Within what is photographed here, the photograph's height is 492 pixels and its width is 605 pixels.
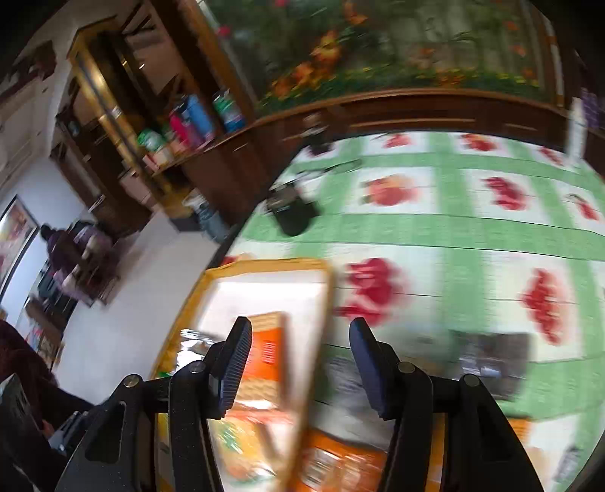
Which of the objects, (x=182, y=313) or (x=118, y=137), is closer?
(x=182, y=313)

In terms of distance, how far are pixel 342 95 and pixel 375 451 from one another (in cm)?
130.5

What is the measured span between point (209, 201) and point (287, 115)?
910 millimetres

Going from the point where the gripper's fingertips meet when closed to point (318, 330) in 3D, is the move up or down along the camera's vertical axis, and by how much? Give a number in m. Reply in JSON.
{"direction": "down", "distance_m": 0.023}

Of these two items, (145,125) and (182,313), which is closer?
(182,313)

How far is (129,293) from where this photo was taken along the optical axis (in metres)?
1.96

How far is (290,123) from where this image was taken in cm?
114.2

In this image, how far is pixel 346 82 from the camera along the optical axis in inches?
35.69

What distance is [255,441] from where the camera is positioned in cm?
15.6

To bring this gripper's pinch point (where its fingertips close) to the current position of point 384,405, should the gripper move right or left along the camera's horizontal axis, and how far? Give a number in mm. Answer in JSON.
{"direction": "right", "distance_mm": 27}

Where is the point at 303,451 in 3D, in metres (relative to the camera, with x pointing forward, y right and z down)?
(0.147, 0.004, 0.160)

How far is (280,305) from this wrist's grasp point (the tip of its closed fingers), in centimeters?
13.8

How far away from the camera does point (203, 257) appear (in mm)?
1785

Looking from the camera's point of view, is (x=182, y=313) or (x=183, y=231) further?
(x=183, y=231)

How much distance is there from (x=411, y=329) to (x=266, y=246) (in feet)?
0.78

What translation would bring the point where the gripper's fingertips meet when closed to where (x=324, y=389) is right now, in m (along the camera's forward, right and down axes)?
(0.063, 0.022, 0.083)

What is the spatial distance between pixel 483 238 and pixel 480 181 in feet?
0.44

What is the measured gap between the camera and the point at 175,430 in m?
0.04

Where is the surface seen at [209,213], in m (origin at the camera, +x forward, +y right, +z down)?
(1.592, -0.658, -0.346)

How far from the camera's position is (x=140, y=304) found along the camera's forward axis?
1.76 m

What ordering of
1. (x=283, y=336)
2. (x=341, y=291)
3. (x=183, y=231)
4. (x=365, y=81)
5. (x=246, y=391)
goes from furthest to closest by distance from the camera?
(x=183, y=231) > (x=365, y=81) > (x=341, y=291) > (x=283, y=336) > (x=246, y=391)

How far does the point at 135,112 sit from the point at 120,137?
0.26 meters

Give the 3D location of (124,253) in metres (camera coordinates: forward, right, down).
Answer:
(2.738, -2.578, -0.116)

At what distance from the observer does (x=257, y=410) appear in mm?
169

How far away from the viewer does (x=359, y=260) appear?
0.27 m

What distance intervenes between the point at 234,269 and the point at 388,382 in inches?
10.19

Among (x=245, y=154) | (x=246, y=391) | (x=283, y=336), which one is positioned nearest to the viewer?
(x=246, y=391)
